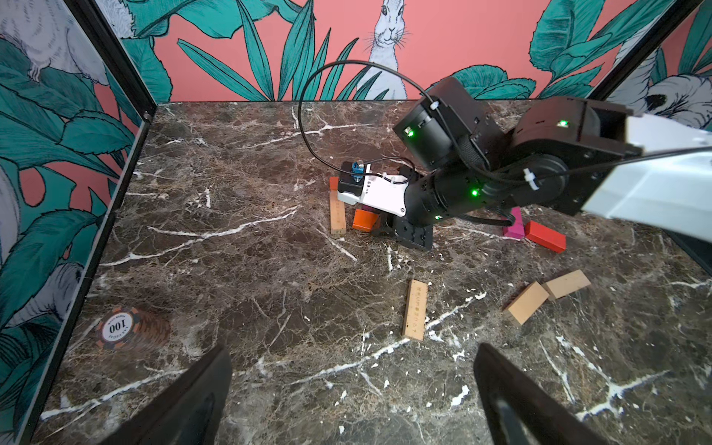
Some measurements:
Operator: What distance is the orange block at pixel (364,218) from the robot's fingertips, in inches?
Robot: 12.8 in
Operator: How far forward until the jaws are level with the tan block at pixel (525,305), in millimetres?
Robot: 209 mm
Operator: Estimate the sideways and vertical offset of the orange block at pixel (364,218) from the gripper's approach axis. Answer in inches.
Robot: right: 1.0 in, down: 4.1 in
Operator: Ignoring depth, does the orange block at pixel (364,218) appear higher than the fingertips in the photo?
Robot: yes
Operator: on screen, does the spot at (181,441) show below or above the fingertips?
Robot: below
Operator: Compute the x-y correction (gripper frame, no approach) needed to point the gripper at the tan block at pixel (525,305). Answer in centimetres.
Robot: right: 25.8 cm, down: 18.7 cm
